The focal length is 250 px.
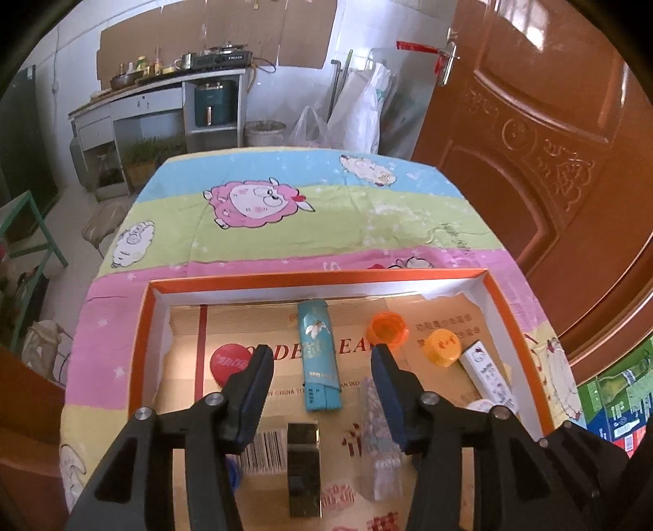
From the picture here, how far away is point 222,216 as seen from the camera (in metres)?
0.252

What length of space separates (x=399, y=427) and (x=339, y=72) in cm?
198.5

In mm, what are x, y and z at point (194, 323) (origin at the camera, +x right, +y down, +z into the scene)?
(-97, 28, 168)

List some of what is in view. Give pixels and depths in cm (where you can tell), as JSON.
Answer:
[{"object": "teal lighter", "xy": [319, 355], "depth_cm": 15.5}, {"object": "table", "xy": [327, 221], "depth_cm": 26.9}, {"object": "orange-rimmed tray", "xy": [512, 311]}]

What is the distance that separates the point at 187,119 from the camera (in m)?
1.053

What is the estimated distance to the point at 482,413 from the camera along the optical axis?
0.223ft

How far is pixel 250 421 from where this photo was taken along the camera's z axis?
0.249 feet

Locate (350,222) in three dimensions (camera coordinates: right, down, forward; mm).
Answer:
(29, -70, 273)

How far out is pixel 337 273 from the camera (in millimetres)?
180

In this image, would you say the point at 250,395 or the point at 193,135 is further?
the point at 193,135

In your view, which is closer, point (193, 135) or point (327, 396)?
point (327, 396)

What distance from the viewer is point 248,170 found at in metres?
0.323

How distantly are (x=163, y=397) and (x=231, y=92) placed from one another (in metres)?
1.555

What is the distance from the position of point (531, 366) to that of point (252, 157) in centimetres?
45.1

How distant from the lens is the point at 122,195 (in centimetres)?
124.5

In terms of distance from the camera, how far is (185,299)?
168 mm

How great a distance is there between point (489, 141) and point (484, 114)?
9.4 centimetres

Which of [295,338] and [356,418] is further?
[295,338]
